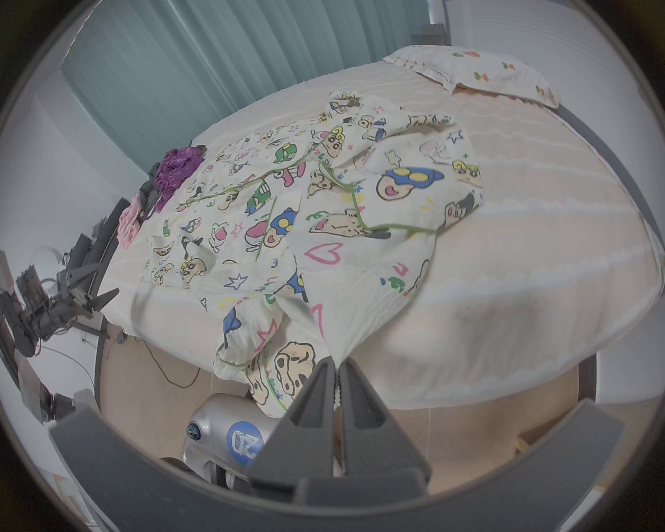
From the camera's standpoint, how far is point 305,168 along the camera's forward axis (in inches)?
8.52

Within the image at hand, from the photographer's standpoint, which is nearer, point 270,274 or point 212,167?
point 270,274

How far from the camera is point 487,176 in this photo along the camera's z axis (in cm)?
14.7

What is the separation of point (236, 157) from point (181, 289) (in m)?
0.328

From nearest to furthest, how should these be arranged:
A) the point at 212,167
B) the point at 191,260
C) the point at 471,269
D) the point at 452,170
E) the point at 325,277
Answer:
the point at 325,277 < the point at 471,269 < the point at 452,170 < the point at 191,260 < the point at 212,167

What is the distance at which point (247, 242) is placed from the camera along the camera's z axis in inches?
7.56

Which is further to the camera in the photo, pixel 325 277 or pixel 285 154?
pixel 285 154

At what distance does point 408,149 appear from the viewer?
184mm

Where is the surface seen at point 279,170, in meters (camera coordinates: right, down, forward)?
(-0.074, -0.135, 0.227)

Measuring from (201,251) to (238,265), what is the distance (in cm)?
8.0

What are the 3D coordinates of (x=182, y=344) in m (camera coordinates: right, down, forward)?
(-0.197, 0.103, 0.181)

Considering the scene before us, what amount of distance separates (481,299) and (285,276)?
16.3 centimetres

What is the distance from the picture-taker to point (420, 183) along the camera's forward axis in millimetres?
126

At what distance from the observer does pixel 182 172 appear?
446mm

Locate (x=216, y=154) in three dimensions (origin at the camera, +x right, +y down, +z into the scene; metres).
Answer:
(-0.371, -0.361, 0.457)

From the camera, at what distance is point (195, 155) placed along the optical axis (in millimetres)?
502

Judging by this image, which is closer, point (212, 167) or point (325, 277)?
point (325, 277)

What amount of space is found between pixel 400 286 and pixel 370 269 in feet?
0.068

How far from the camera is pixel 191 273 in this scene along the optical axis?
175 mm

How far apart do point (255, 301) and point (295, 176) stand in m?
0.175

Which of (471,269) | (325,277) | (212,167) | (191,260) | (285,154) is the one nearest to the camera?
(325,277)

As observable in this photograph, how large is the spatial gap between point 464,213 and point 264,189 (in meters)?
0.238

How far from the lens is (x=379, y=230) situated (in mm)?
131
